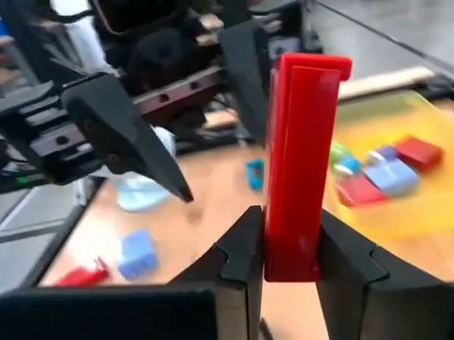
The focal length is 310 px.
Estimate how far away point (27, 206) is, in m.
2.363
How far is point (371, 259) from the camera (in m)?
0.068
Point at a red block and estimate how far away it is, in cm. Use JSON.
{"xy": [297, 161], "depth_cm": 7.7}
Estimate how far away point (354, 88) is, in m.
0.729
